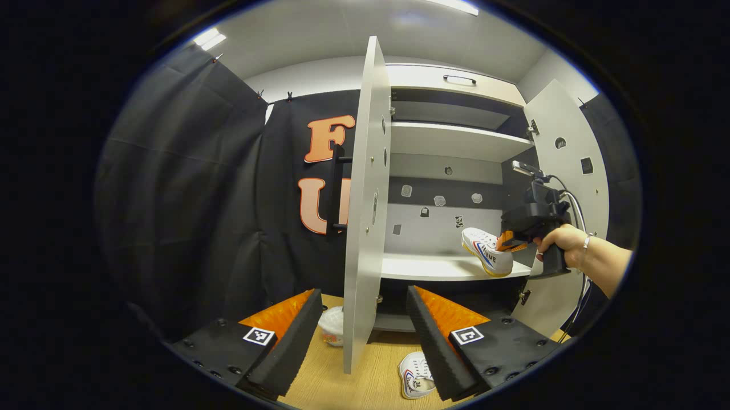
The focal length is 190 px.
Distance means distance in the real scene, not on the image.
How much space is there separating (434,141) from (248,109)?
1129mm

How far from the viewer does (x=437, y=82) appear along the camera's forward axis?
0.441 m

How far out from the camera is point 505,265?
13.14 inches

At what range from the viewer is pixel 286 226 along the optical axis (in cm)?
96.5

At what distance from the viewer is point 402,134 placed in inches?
21.78

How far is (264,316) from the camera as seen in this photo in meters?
0.087

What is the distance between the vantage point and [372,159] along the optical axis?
232 millimetres

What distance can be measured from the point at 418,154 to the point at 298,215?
70.1 cm

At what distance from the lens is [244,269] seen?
806mm

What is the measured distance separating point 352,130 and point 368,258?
89.0 cm

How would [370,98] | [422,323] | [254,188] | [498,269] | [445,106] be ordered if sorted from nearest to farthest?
1. [422,323]
2. [370,98]
3. [498,269]
4. [445,106]
5. [254,188]

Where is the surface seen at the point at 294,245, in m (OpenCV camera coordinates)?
(-0.398, 0.253, 0.947)

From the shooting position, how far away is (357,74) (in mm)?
1072

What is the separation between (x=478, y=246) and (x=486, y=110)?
1.852 ft

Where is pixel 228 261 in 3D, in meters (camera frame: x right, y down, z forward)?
(-0.737, 0.342, 0.740)

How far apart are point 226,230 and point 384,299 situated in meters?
0.866

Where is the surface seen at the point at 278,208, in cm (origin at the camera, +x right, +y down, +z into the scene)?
(-50.6, 1.4, 97.0)

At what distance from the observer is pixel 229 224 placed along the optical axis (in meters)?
0.784

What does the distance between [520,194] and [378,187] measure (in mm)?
574

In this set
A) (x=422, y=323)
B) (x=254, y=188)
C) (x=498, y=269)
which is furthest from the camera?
(x=254, y=188)

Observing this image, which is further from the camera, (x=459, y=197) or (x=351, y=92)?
(x=351, y=92)

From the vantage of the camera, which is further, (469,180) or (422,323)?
(469,180)

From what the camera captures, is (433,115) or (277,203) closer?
(433,115)
